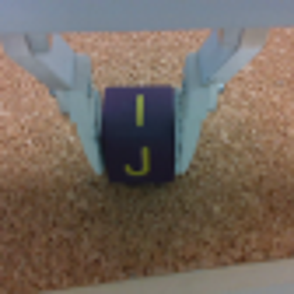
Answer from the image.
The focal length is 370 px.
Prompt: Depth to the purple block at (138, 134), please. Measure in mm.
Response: about 170 mm

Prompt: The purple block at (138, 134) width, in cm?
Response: about 3.3 cm

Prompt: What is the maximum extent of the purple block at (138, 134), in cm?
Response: about 4.9 cm

